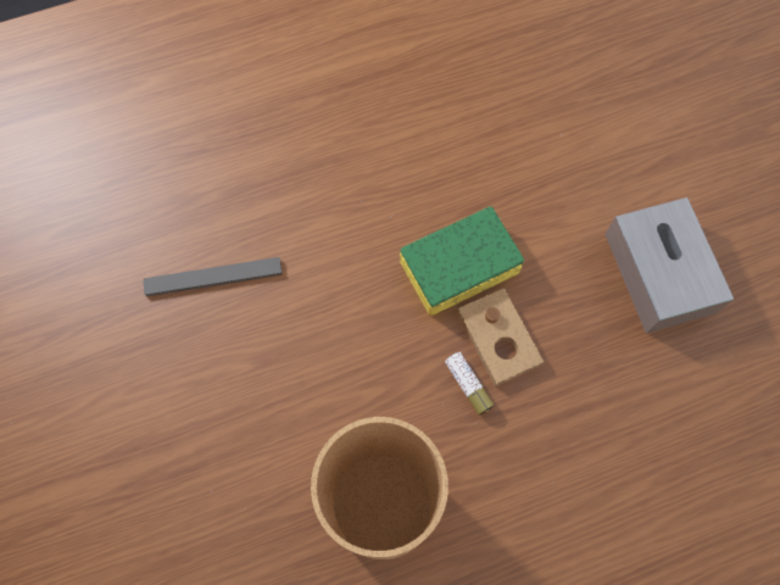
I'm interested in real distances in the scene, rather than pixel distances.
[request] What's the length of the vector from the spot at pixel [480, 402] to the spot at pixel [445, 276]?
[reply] 10.4 cm
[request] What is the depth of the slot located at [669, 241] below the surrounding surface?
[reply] 2.0 cm
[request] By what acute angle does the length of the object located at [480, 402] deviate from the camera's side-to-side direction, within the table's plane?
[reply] 59°
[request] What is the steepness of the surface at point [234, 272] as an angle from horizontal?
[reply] 1°
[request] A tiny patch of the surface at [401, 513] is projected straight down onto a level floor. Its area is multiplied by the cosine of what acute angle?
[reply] 0°
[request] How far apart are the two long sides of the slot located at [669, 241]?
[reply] 1.2 cm
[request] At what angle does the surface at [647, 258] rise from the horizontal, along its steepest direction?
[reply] 0°
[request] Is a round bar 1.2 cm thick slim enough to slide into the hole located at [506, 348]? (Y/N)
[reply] Y
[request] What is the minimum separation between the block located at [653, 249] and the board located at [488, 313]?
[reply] 9.1 cm
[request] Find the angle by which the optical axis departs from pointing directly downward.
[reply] 20°
